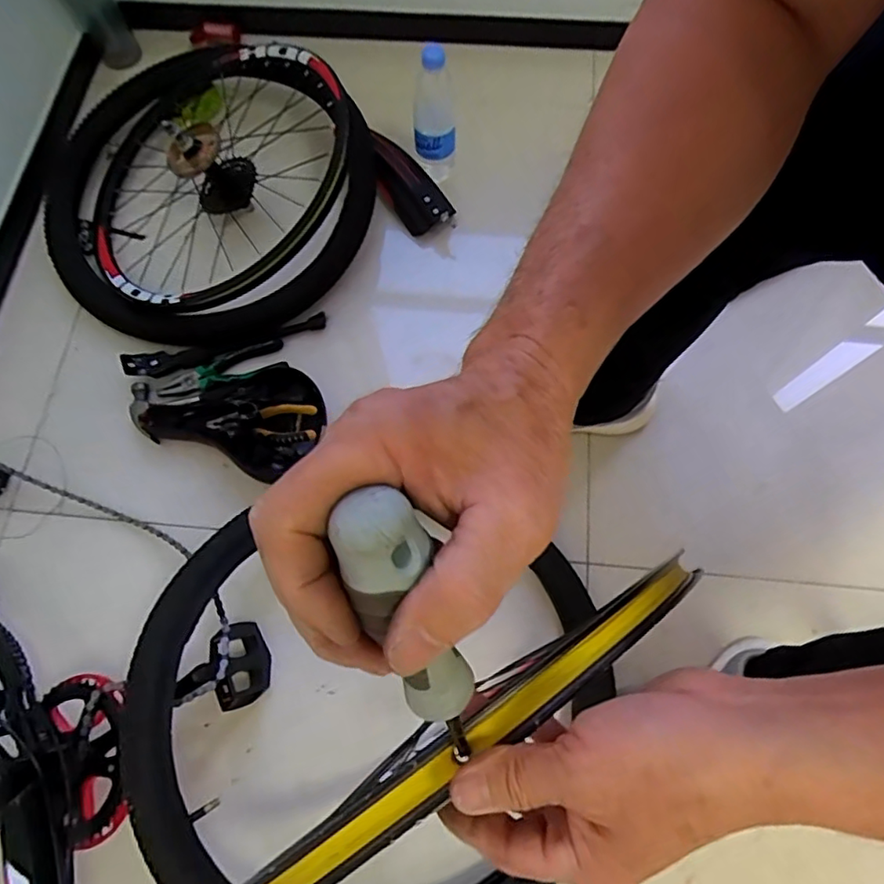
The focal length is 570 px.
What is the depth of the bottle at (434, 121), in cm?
87.4
